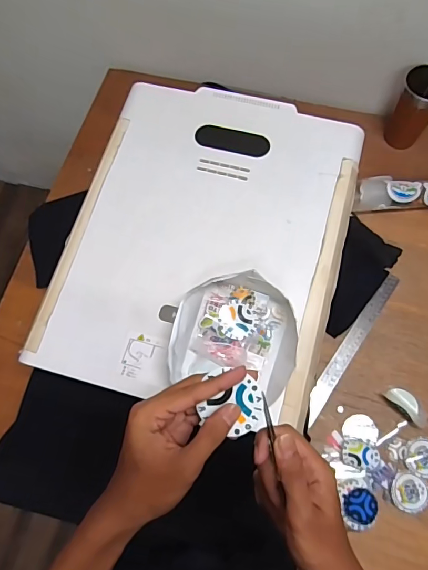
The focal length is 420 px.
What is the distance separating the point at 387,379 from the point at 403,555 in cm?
25.9

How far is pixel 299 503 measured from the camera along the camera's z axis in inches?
13.12

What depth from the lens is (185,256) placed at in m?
0.62

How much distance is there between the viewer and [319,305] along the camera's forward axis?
0.59 m

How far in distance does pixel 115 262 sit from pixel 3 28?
150.0cm

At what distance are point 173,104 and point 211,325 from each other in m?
0.39

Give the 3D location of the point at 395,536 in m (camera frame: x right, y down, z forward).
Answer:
(0.275, 0.382, 0.631)

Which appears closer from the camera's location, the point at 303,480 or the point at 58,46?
the point at 303,480

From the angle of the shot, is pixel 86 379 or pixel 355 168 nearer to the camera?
pixel 86 379

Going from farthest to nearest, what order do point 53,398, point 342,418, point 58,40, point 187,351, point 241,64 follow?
point 58,40, point 241,64, point 342,418, point 53,398, point 187,351

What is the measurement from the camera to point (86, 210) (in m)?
0.66

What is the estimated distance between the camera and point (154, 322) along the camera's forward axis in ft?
1.94

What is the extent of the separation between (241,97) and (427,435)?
64.3cm

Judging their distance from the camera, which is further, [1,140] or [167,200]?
[1,140]

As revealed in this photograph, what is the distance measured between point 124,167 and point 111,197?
0.06 meters

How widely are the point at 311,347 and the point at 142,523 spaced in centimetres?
32.3

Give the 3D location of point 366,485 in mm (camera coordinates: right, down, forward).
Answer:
(240, 316, 656)

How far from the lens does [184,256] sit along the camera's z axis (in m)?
0.62

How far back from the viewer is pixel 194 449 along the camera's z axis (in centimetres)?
33.6

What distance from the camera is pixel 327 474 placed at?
35.7 cm

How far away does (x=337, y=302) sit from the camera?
741 mm

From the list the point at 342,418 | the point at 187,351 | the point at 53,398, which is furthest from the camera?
the point at 342,418

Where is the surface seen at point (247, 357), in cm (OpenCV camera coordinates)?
(4.5, 9.8, 55.9)
